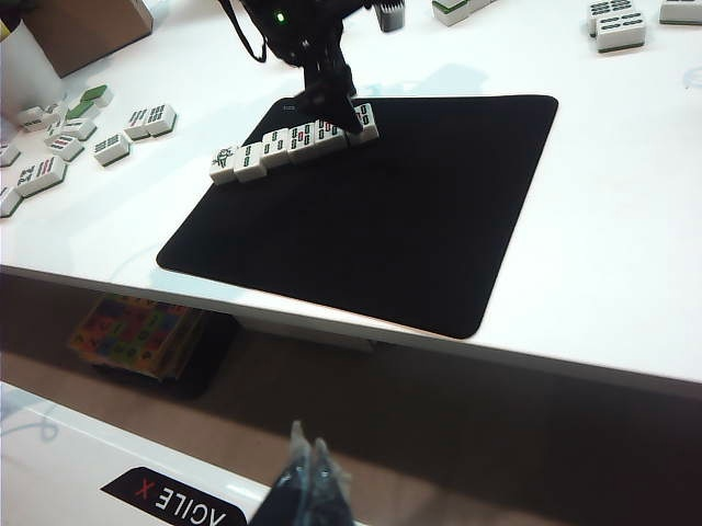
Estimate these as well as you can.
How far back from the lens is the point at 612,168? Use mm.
Approximately 427mm.
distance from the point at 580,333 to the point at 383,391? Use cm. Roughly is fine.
Approximately 92cm.
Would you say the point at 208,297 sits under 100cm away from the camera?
Yes.
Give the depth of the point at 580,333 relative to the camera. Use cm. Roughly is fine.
Approximately 35cm.
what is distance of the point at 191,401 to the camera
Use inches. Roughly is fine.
Approximately 54in.
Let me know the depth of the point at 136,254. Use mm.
Approximately 576mm.
